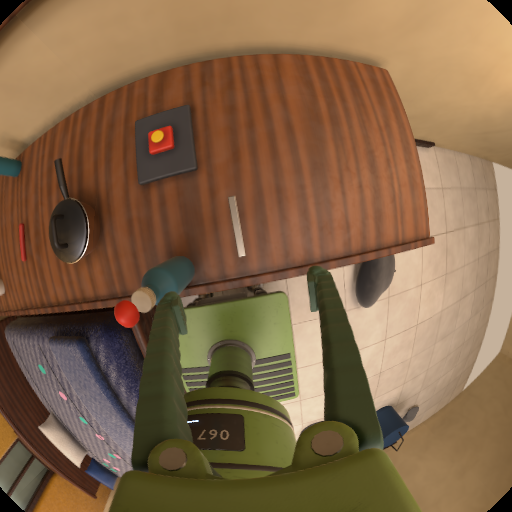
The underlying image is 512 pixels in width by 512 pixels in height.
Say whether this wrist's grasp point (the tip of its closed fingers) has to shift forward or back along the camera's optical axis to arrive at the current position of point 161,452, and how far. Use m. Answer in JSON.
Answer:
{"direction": "back", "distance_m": 0.190}

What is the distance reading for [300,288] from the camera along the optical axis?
1288 millimetres

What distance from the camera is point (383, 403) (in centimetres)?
158.6

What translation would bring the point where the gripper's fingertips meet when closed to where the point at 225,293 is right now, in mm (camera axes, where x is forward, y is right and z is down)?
(1030, -176, 186)

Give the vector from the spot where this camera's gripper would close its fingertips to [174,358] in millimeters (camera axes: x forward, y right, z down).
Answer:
(-113, -40, 21)

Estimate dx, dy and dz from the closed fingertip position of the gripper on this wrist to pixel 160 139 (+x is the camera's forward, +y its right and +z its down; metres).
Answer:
(0.116, -0.181, -0.281)

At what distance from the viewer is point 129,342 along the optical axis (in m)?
0.750

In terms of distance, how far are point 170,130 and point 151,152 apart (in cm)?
6.2

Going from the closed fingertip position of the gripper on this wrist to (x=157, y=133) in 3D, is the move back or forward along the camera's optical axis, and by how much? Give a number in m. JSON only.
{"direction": "forward", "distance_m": 0.112}

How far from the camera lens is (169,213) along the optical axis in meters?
0.419

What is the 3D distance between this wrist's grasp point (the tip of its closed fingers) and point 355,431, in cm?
19.1

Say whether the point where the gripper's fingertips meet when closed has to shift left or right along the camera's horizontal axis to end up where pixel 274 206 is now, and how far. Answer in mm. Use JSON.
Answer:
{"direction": "right", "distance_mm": 52}

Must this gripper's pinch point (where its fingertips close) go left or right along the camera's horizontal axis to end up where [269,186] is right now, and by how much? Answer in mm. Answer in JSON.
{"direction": "right", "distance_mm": 41}

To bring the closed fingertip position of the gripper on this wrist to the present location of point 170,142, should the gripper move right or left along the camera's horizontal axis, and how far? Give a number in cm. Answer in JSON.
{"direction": "left", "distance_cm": 16.5}

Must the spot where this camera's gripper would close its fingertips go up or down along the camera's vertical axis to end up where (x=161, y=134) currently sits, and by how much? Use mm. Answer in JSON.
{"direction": "up", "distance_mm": 292}

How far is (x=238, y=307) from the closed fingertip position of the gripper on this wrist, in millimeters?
530

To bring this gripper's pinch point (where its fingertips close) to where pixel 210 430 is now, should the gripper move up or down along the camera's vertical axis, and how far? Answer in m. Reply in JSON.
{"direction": "down", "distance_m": 0.274}

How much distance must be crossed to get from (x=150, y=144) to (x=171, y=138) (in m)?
0.048

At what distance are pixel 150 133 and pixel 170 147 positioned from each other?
2.51 inches

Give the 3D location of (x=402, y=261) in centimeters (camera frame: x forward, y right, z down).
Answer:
(132.3, 112.6, 4.2)
